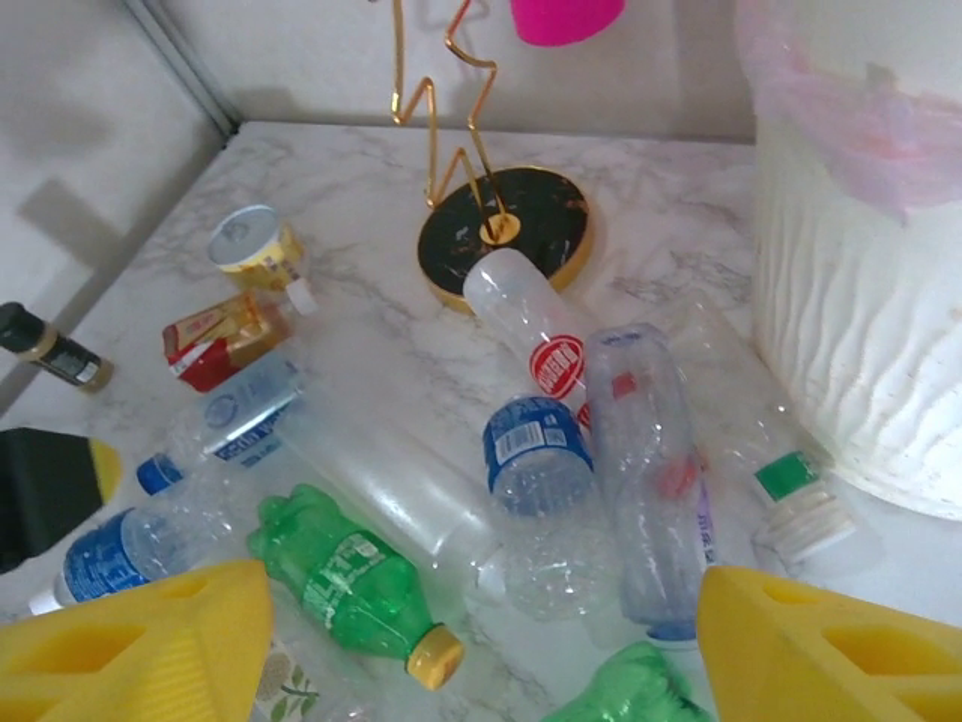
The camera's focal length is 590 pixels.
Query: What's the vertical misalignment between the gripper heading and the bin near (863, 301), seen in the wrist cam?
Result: up by 0.1 cm
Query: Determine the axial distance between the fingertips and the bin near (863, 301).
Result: 14.5 cm
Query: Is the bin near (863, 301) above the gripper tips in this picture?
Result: yes
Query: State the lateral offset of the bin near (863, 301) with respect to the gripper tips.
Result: right by 14.3 cm
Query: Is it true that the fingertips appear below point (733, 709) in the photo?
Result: no
